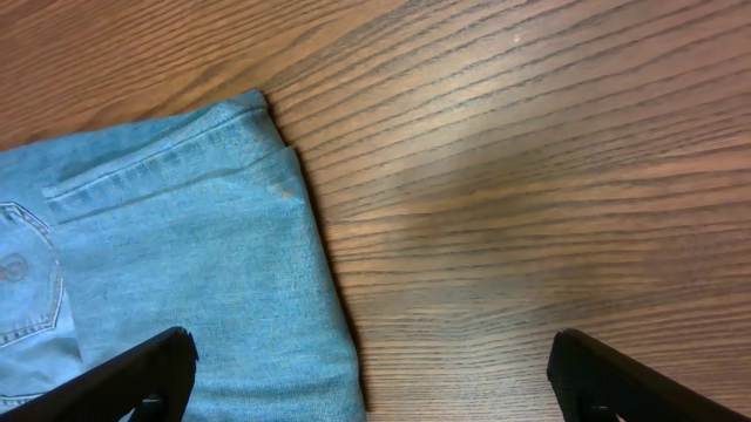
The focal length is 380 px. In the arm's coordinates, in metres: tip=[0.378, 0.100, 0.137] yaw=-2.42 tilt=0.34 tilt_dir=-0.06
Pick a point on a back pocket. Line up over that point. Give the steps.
Back pocket: pixel (29, 265)
Where the gripper would land: (431, 223)
Error right in the image ≈ -0.346 m
Error up in the image ≈ -0.060 m
Image right, in the arm's axes = (cos(yaw), sin(yaw)) = (cos(-2.42), sin(-2.42)) = (-0.751, -0.661)
Image up, in the arm's axes = (-sin(yaw), cos(yaw)) = (0.661, -0.751)
Move = error right × image right + error up × image up = -0.346 × (-0.751, -0.661) + (-0.060) × (0.661, -0.751) = (0.220, 0.274) m
Target = tip + move = (0.378, 0.100) + (0.220, 0.274) = (0.598, 0.374) m
Distance to move = √(0.220² + 0.274²) = 0.351 m
Lined up already (within 0.02 m)? 0.351 ≥ 0.02, so no
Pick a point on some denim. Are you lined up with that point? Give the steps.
Denim: pixel (166, 198)
Where the gripper would land: (431, 223)
Error right in the image ≈ -0.185 m
Error up in the image ≈ 0.009 m
Image right, in the arm's axes = (cos(yaw), sin(yaw)) = (cos(-2.42), sin(-2.42)) = (-0.751, -0.661)
Image up, in the arm's axes = (-sin(yaw), cos(yaw)) = (0.661, -0.751)
Move = error right × image right + error up × image up = -0.185 × (-0.751, -0.661) + 0.009 × (0.661, -0.751) = (0.145, 0.116) m
Target = tip + move = (0.378, 0.100) + (0.145, 0.116) = (0.523, 0.216) m
Distance to move = √(0.145² + 0.116²) = 0.186 m
Lined up (within 0.02 m)? 0.186 ≥ 0.02, so no
